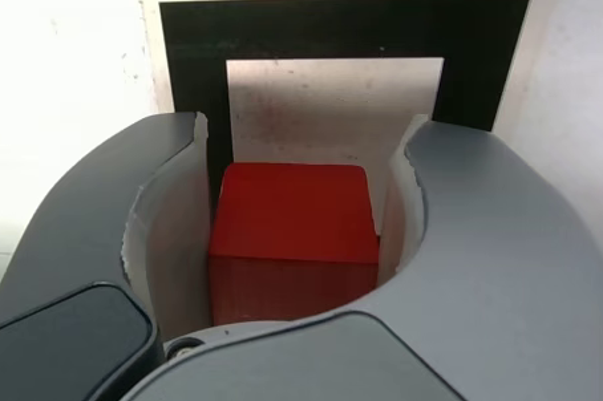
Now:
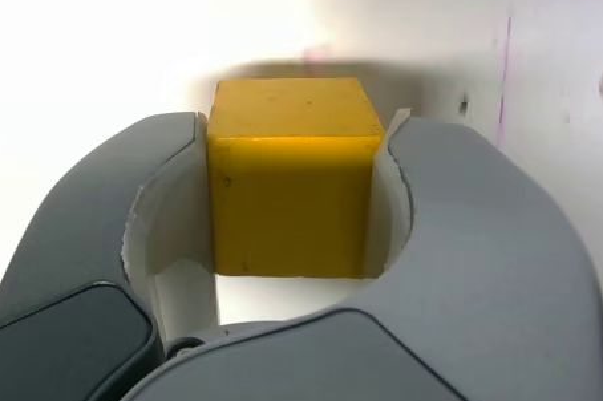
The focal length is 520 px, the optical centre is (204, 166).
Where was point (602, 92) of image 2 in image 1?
out of view
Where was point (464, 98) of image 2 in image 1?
out of view
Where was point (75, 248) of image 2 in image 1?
on the gripper
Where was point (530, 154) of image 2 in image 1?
out of view
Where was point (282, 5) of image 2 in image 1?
out of view
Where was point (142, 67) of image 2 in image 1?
out of view
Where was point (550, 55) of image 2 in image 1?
out of view
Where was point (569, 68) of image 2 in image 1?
out of view
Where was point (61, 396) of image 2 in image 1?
on the gripper
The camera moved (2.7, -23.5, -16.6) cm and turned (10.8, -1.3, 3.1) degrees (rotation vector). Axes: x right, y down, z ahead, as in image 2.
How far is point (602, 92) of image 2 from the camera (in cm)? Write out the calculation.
Same point in image 1: out of view, so can't triangulate
Depth by eye ≈ 16.3 cm
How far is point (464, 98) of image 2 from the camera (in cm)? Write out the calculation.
Same point in image 1: out of view, so can't triangulate
Depth by eye ≈ 17.1 cm
